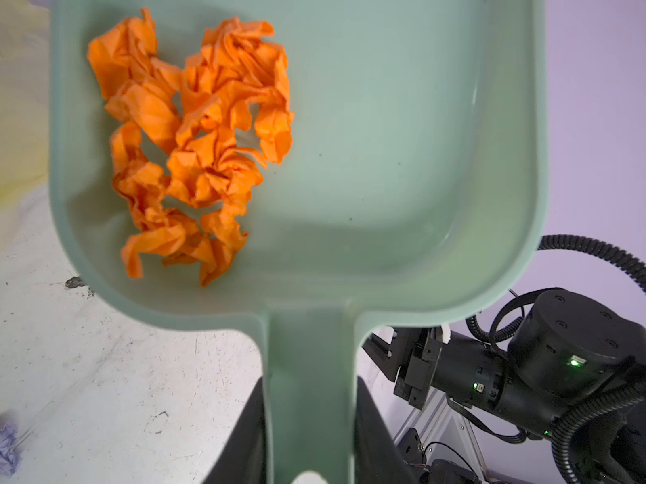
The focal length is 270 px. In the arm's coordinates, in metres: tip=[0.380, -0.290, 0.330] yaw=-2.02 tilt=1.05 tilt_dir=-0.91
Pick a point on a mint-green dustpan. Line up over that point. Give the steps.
Mint-green dustpan: at (392, 146)
Where the gripper would land: (143, 379)
Error right in the image ≈ 0.008 m
Error up in the image ≈ 0.079 m
Image right, in the arm's axes = (cos(yaw), sin(yaw)) = (cos(-2.02), sin(-2.02)) = (-0.434, -0.901)
Image up, in the arm's axes = (-sin(yaw), cos(yaw)) = (0.901, -0.434)
Move = error right * image right + error up * image up = 0.008 * (-0.434, -0.901) + 0.079 * (0.901, -0.434) = (0.068, -0.041) m
Goal = tip + move = (0.380, -0.290) + (0.068, -0.041) = (0.448, -0.331) m
Distance to move = sqrt(0.068^2 + (-0.041)^2) = 0.079 m
Lined up before the move (within 0.02 m)? 0.079 >= 0.02, so no
